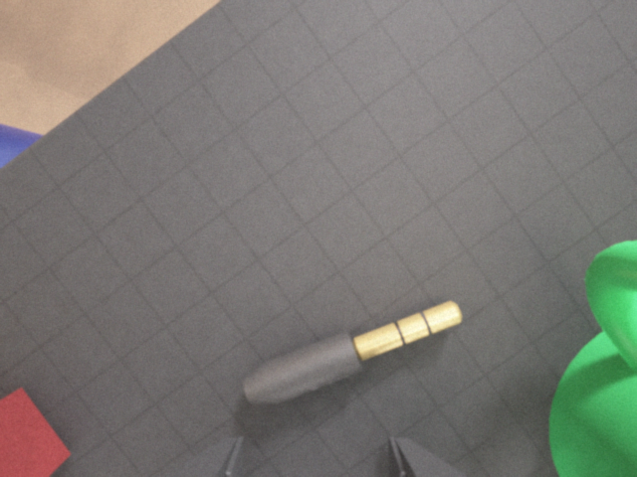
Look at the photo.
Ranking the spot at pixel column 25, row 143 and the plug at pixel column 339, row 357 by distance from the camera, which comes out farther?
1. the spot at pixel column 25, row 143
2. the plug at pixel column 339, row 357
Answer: 1. the spot at pixel column 25, row 143
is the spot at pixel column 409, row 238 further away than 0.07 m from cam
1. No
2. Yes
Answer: 2. Yes
